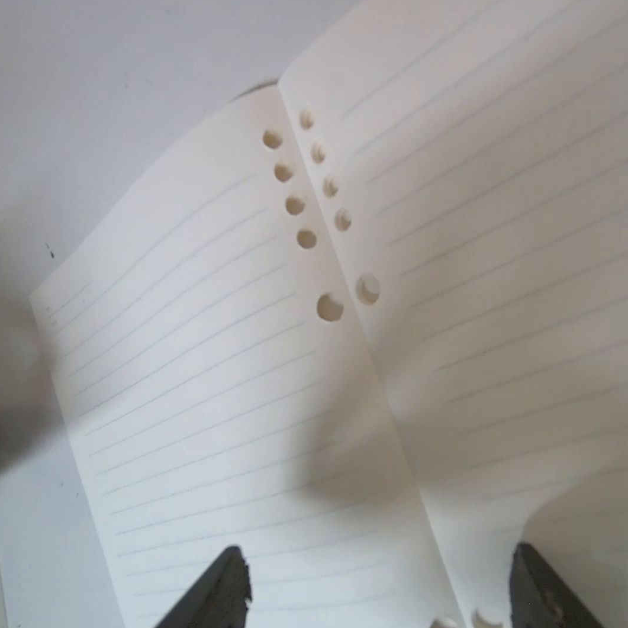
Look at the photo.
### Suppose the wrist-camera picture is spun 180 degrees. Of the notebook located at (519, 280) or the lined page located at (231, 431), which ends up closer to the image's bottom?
the notebook

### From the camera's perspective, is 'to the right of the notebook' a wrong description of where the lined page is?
yes

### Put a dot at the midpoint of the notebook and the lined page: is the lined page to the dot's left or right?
left

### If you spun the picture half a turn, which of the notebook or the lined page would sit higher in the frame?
the lined page

